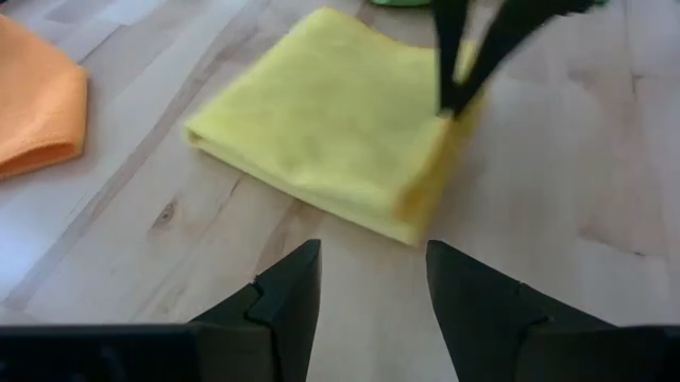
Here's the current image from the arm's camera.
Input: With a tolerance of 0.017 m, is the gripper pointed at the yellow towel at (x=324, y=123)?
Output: No
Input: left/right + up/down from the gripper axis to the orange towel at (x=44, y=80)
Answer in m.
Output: Left 0.218 m and up 0.049 m
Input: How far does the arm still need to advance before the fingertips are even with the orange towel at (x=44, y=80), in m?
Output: Around 0.152 m
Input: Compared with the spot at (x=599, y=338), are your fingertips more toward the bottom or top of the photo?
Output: Top
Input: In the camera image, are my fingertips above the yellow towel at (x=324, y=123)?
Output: No
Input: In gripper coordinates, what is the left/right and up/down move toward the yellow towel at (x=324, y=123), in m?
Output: Left 0.022 m and up 0.024 m
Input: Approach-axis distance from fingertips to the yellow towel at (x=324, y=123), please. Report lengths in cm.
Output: Around 11.7 cm
